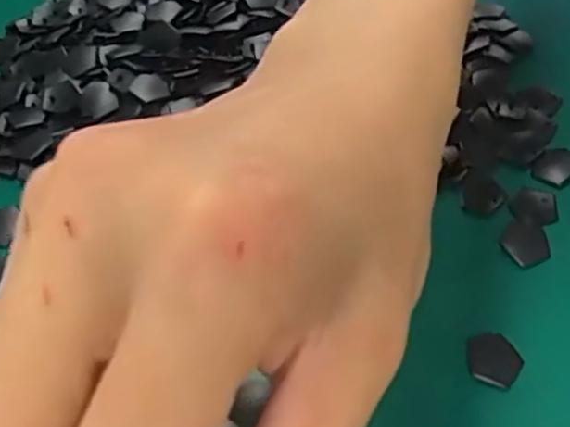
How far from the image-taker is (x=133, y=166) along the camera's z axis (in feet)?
0.38

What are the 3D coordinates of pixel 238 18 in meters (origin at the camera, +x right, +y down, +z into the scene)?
(-0.023, -0.097, 0.355)

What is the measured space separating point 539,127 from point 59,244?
9.69 inches

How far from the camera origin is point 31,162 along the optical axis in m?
0.33

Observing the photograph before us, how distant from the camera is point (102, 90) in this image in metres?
0.35

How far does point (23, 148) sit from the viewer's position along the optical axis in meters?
0.34

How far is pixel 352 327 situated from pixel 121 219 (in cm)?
4.4

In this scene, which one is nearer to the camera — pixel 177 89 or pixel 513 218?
pixel 513 218

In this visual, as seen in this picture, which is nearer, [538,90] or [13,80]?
[538,90]

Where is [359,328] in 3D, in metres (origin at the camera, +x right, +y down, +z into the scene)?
(0.013, 0.020, 0.128)

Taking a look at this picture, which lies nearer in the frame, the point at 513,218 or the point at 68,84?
the point at 513,218

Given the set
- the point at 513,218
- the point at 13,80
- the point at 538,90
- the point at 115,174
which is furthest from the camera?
the point at 13,80

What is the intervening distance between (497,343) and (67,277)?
178mm

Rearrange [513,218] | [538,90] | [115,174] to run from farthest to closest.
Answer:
[538,90]
[513,218]
[115,174]

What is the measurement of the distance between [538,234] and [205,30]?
7.38 inches

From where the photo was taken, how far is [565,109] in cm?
31.6

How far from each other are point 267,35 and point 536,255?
170 mm

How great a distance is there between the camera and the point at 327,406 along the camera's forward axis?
128 millimetres

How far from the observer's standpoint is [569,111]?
1.033 ft

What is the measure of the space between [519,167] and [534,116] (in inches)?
1.16

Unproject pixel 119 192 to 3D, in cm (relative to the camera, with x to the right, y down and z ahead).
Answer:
(-2.5, -0.3, 11.3)

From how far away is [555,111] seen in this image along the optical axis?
313mm

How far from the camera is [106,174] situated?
0.12 metres
